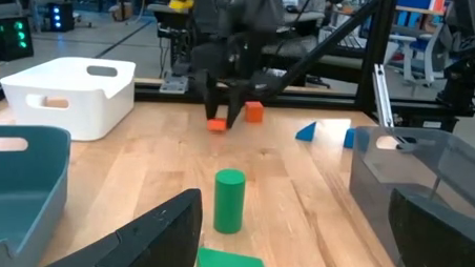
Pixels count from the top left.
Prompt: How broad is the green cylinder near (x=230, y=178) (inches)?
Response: 1.1 inches

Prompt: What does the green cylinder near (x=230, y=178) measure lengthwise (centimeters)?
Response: 6.4 centimeters

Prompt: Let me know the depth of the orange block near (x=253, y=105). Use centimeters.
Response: 63.3 centimeters

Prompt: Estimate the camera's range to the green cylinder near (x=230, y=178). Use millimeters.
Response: 329 millimeters

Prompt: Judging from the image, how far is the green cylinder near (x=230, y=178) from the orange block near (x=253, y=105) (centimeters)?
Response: 32.4 centimeters

